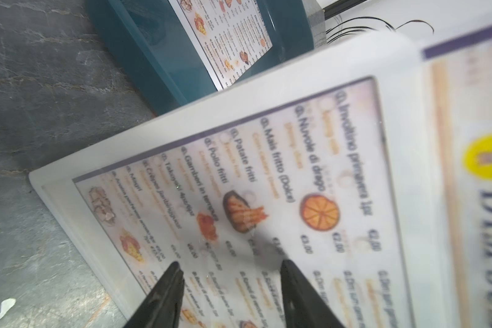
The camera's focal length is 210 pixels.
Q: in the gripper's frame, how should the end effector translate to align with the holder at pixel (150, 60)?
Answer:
5.9 centimetres left and 7.2 centimetres up
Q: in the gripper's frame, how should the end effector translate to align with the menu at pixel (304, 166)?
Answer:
2.7 centimetres right and 4.8 centimetres up
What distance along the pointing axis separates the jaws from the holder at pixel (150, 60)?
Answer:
9.8 centimetres
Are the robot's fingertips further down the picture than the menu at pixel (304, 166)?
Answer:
yes
